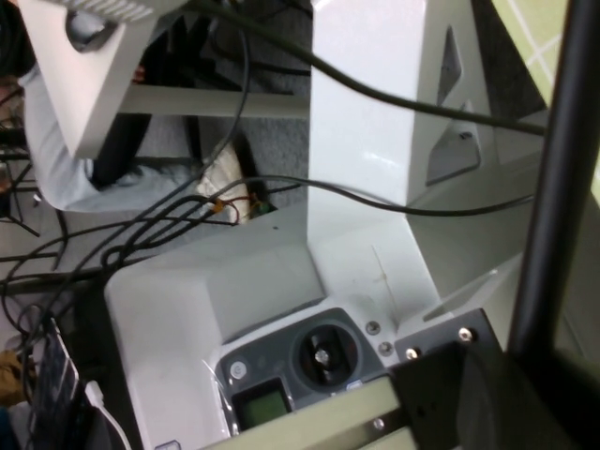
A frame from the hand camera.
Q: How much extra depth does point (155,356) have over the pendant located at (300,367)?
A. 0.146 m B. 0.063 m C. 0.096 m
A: C. 0.096 m
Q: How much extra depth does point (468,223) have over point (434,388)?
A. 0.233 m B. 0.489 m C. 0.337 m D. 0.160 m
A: A. 0.233 m
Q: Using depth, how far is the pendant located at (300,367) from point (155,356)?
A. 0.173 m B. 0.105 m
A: A. 0.173 m
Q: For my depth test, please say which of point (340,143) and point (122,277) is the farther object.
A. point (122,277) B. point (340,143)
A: A. point (122,277)
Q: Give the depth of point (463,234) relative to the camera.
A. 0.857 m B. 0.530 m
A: B. 0.530 m
